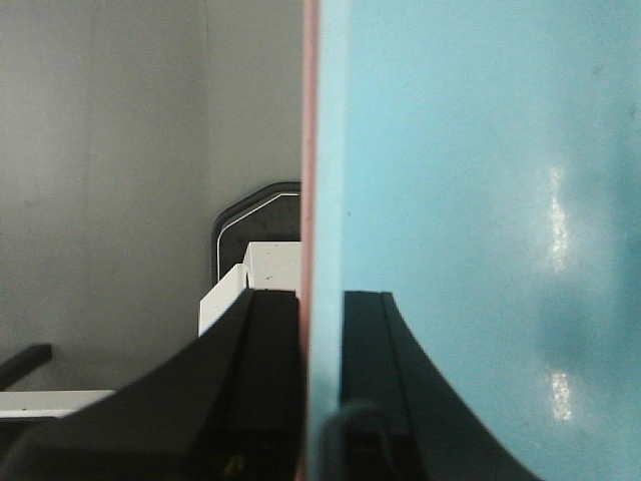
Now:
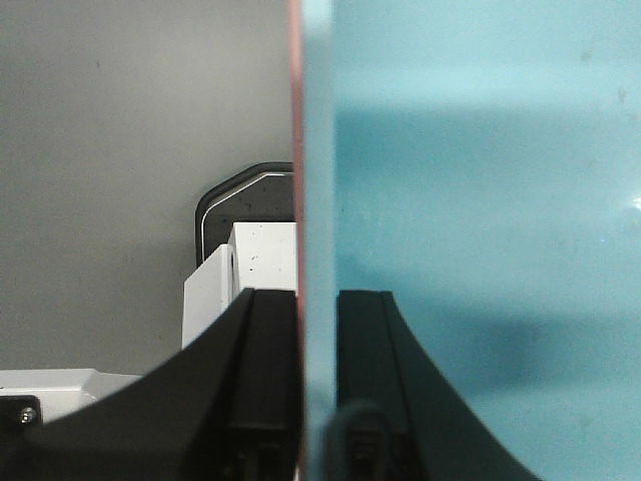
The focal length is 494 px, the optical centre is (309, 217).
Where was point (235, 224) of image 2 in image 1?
[251, 244]
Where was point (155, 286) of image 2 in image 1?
[171, 305]
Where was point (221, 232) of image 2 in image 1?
[237, 252]
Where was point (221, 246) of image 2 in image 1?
[236, 265]
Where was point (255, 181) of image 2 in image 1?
[270, 201]
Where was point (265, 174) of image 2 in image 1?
[280, 194]
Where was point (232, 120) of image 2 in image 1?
[248, 143]
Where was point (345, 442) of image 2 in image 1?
on the gripper
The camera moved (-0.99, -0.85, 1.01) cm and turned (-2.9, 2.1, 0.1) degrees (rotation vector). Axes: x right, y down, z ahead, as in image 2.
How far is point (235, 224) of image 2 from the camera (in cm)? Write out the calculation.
Match in image 1: (251, 244)
Lens distortion: small
With the camera's turn undone = (251, 244) rotated by (2.9, -2.1, -0.1) degrees = (233, 219)
Disparity in y = 219 - 224 = -5 px, too small to triangulate
Depth by eye ≈ 102.0 cm
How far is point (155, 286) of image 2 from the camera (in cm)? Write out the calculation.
Match in image 1: (171, 305)
Lens distortion: small
With the camera's turn undone = (171, 305) rotated by (2.9, -2.1, -0.1) degrees = (153, 280)
Disparity in y = 280 - 286 = -6 px, too small to triangulate
Depth by eye ≈ 107.5 cm
